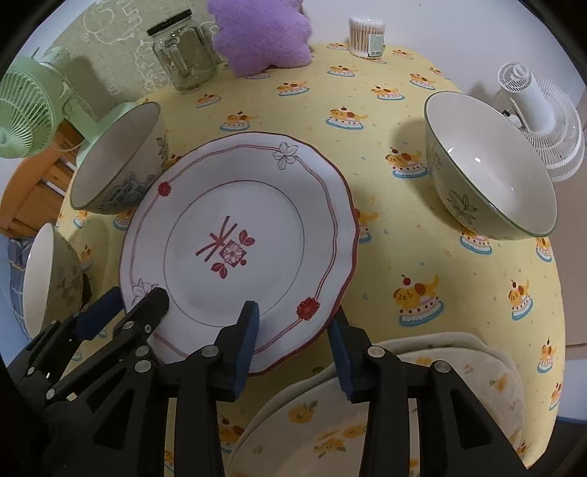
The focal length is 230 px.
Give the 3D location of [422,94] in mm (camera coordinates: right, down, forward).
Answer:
(169, -202, 201)

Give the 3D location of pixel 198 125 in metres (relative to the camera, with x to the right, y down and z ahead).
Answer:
(-0.113, -0.152, 0.225)

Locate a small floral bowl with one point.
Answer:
[51, 278]

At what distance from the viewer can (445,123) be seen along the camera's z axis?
118 mm

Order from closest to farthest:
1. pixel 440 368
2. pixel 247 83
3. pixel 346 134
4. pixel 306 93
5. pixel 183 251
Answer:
pixel 440 368 < pixel 183 251 < pixel 346 134 < pixel 306 93 < pixel 247 83

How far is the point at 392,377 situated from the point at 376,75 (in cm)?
33.1

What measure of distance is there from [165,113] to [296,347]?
1.159ft

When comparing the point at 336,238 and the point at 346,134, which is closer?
the point at 336,238

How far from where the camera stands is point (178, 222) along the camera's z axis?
0.167 m

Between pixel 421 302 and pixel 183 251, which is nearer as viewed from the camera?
pixel 421 302

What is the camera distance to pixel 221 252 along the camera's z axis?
0.509 feet

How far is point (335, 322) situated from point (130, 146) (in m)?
0.259

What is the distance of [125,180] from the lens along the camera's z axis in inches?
5.14

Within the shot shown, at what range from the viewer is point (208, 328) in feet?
0.448

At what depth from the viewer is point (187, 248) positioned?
0.161 meters

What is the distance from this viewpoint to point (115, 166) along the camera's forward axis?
182mm

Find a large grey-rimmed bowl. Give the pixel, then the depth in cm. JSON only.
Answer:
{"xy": [117, 161], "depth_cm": 18.2}

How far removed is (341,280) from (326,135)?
0.147 metres

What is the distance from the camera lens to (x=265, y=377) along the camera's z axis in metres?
0.134

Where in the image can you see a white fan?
(535, 113)
